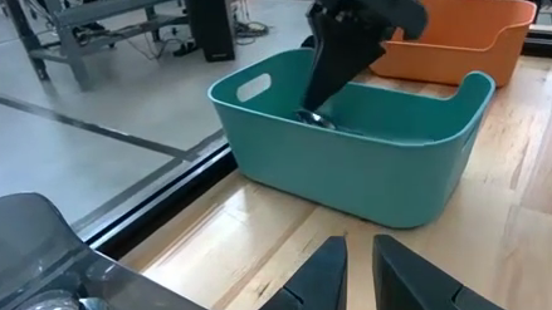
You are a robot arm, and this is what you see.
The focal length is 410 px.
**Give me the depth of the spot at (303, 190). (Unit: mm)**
Around 315mm.

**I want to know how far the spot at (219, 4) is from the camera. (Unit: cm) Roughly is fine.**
Around 340cm.

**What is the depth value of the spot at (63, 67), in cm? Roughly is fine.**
Around 374cm.

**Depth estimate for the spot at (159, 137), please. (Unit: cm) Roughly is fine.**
Around 243cm.

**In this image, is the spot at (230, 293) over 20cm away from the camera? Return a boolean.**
True

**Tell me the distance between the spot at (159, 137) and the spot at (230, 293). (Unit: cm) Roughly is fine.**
Around 227cm.

